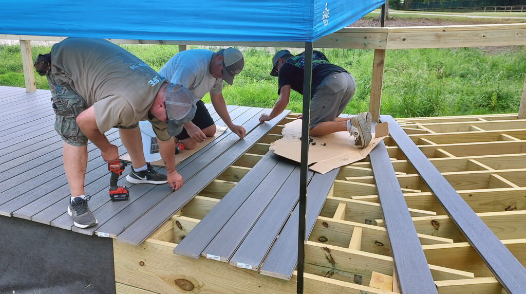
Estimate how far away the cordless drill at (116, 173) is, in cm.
250.0
